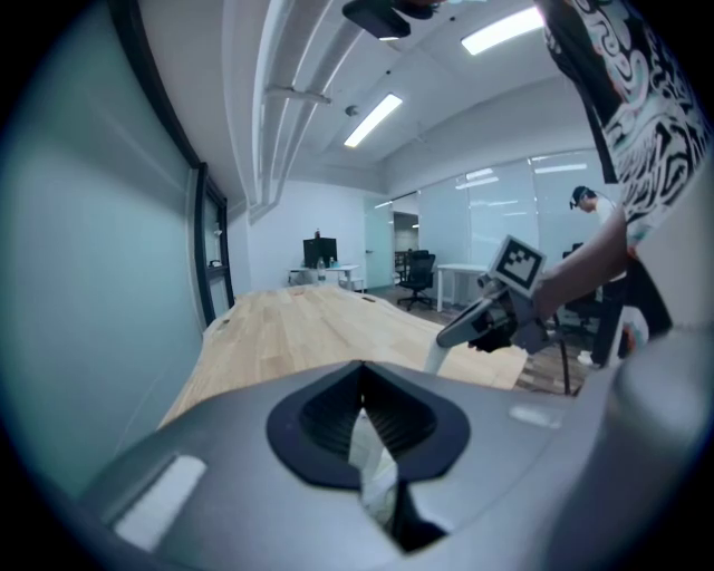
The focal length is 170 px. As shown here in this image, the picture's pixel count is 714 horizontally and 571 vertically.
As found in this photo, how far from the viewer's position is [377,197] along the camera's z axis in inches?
173.32

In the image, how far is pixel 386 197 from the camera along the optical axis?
4.550 metres

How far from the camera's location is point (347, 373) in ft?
0.291

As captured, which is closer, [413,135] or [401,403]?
[401,403]

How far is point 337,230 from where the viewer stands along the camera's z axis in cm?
392.6

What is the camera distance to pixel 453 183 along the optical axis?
2.827m

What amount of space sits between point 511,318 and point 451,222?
3.533 m

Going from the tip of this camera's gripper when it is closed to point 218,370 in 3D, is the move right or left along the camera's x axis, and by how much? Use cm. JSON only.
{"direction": "left", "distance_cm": 33.5}

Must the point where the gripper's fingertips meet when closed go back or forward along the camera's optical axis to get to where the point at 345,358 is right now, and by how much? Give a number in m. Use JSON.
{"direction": "forward", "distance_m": 0.268}

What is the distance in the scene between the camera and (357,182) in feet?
13.374

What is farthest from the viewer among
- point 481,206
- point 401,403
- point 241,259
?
point 481,206

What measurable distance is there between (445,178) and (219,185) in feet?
12.493

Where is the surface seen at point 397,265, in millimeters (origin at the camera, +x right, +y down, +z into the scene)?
(1169, -412, 4878)

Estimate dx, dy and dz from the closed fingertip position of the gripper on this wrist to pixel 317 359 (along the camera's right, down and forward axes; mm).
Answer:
(-106, 139, 265)

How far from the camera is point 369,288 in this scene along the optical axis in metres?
4.525

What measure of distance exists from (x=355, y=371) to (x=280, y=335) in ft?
1.616

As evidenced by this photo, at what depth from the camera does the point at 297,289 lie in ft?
4.246

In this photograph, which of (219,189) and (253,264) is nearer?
(219,189)

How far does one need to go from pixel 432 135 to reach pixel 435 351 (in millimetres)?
4478

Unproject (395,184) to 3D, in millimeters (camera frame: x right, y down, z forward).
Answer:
(1012, -2594, 4155)

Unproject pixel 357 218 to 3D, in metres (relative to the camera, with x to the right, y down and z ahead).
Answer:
(-0.016, -1.592, 4.163)

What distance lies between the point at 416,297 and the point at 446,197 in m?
2.143

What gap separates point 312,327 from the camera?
1.858 ft

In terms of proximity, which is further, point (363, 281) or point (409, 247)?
point (409, 247)

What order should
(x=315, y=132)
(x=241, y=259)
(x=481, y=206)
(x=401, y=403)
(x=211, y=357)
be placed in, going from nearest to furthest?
(x=401, y=403) → (x=211, y=357) → (x=241, y=259) → (x=481, y=206) → (x=315, y=132)

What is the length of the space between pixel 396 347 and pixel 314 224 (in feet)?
12.105

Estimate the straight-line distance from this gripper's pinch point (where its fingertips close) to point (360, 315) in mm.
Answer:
573
